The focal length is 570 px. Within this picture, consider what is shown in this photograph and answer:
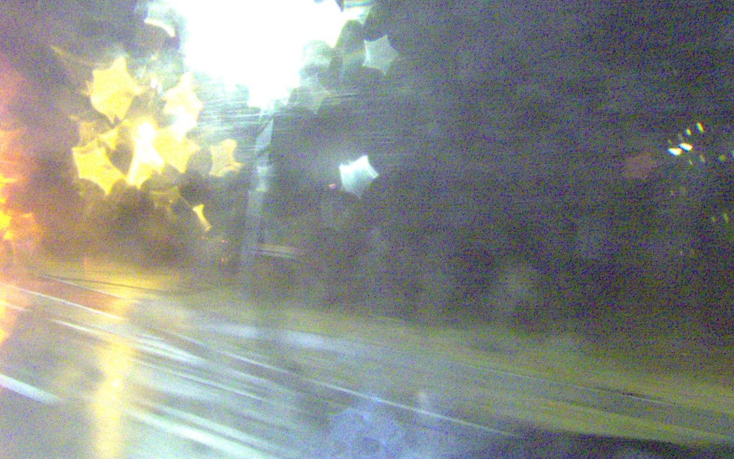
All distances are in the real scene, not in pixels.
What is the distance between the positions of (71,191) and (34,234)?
7.04 m

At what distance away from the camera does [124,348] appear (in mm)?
9136

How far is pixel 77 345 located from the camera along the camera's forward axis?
343 inches

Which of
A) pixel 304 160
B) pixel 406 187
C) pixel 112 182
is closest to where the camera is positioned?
pixel 304 160

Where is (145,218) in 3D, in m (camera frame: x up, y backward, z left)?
(0.89, -48.02, 18.52)

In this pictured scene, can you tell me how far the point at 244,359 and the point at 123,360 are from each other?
6.27 feet

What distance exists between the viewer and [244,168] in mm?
10862

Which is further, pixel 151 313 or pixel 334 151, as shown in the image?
pixel 151 313

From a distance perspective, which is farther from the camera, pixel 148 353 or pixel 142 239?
pixel 142 239

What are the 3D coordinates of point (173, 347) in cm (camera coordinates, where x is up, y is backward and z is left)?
(-202, -1006, 346)

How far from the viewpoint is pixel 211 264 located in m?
43.5

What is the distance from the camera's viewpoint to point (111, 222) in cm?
4547

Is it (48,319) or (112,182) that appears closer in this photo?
(48,319)

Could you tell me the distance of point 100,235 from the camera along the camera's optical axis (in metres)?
43.7

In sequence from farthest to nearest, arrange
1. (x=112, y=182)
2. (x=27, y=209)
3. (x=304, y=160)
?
(x=112, y=182) → (x=27, y=209) → (x=304, y=160)

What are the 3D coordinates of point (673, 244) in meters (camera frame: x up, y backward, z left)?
(-0.44, -17.15, -9.07)

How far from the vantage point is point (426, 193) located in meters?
22.4

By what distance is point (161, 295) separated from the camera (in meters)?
21.2

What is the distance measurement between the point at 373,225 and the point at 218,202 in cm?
3325

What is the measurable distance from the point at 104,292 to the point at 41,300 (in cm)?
470

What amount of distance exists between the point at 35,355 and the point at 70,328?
3.27 m

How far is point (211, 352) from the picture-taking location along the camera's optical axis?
9.97 metres

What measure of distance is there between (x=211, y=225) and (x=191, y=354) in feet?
141
